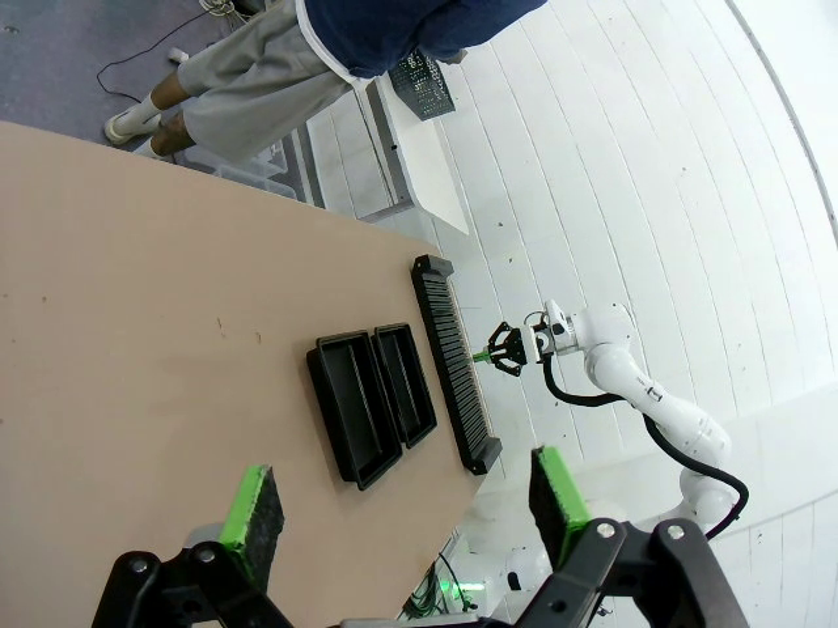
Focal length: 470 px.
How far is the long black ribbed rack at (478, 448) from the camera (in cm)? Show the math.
True size ≈ 48.0 cm
Edge pixels: (427, 255), (486, 472)
Size in pixels = sqrt((486 - 427)^2 + (472 - 255)^2) = 225 px
Distance from the camera = focal length * true size / size in pixels = 470 * 48.0 / 225 = 100.3 cm
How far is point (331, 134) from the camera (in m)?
2.478
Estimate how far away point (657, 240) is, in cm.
181.4
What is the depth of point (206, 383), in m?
0.400
